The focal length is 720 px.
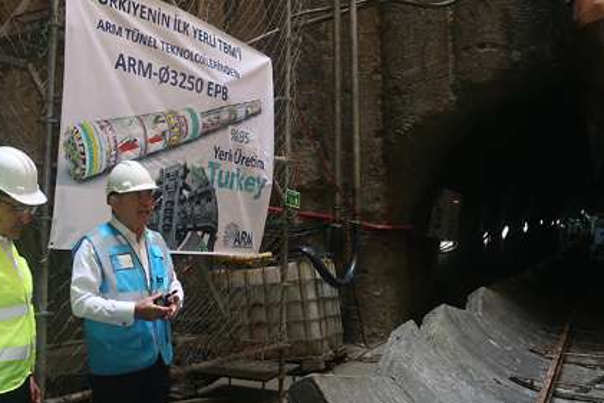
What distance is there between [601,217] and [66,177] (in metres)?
35.6

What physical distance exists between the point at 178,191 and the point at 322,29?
637 centimetres

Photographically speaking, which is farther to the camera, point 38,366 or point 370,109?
point 370,109

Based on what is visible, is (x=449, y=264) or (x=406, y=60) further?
(x=449, y=264)

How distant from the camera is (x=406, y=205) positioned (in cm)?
1057

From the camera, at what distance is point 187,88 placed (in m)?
5.09

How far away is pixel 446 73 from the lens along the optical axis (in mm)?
10334

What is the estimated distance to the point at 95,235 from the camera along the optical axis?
134 inches

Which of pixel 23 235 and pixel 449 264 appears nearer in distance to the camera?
pixel 23 235

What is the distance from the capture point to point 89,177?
13.1 ft

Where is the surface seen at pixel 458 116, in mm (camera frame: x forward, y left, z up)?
(10449, -2150, 1163)

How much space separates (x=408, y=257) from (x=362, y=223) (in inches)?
45.9

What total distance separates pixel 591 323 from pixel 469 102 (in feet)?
15.7

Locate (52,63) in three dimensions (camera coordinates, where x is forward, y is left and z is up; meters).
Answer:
(3.82, 1.35, 0.75)

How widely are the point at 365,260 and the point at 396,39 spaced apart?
126 inches

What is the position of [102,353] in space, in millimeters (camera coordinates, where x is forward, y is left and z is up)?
(3309, 950, -725)

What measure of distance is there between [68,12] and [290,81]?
3430mm

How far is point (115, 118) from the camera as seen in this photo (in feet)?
14.0

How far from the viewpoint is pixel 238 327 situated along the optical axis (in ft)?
22.2

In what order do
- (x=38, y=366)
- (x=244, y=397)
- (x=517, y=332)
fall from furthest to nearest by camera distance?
1. (x=517, y=332)
2. (x=244, y=397)
3. (x=38, y=366)

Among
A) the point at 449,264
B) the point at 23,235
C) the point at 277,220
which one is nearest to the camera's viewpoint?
the point at 23,235

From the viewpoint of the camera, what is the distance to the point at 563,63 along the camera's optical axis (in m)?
10.3

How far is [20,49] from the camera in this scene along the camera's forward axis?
15.0 ft
